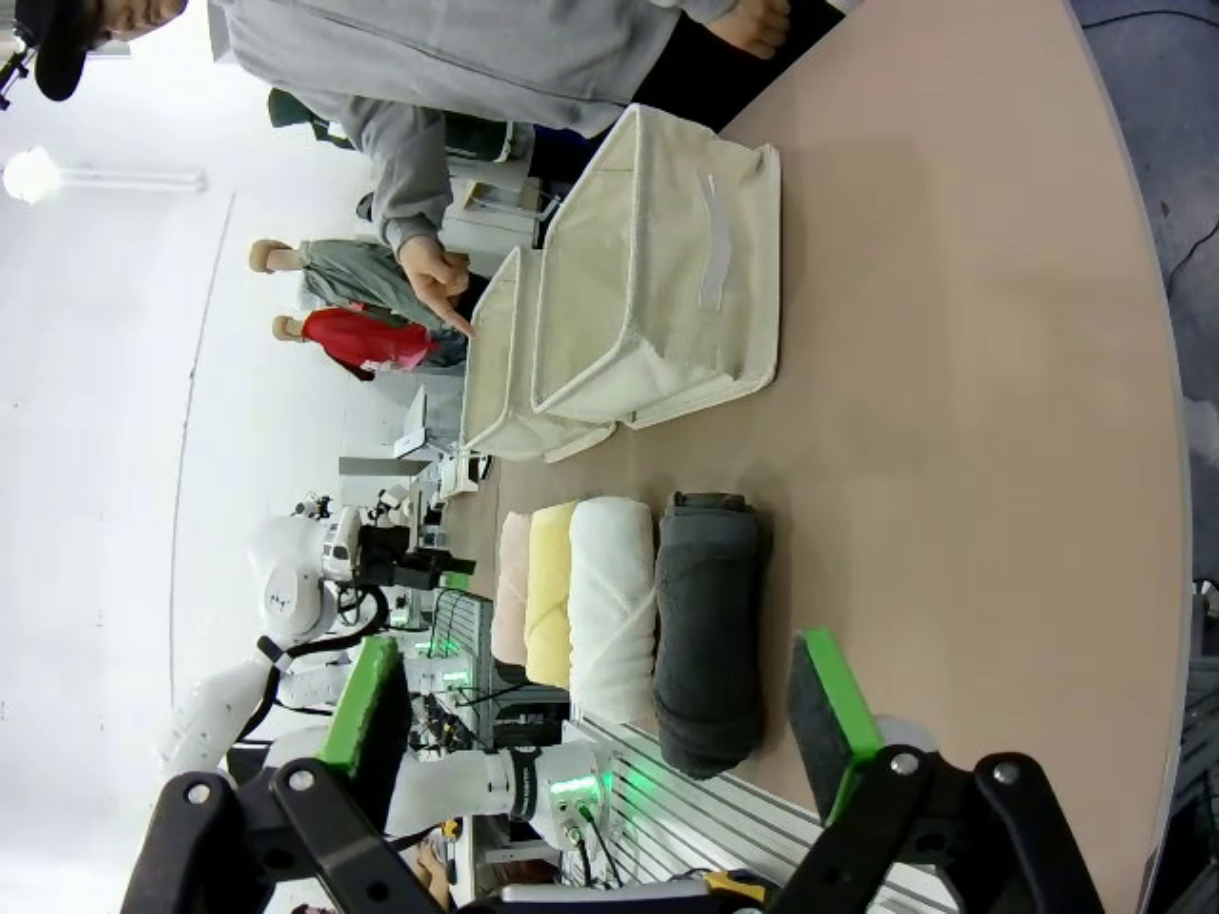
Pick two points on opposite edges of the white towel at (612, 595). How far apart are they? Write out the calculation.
Physical size: about 21.3 cm
Edge pixels: (612, 497), (612, 720)
Size in the image = 720 - 497 = 223 px
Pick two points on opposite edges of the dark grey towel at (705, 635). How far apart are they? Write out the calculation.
Physical size: about 7.4 cm
Edge pixels: (659, 635), (757, 635)
Size in the image = 757 - 659 = 98 px
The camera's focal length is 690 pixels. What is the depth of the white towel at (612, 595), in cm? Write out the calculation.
Depth = focal length * physical size / size in the image = 690 * 21.3 / 223 = 65.9 cm
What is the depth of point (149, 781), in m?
4.153
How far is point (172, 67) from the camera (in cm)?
359.3
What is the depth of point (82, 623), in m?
4.141
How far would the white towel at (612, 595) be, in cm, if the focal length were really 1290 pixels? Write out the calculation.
Depth = focal length * physical size / size in the image = 1290 * 21.3 / 223 = 123.2 cm
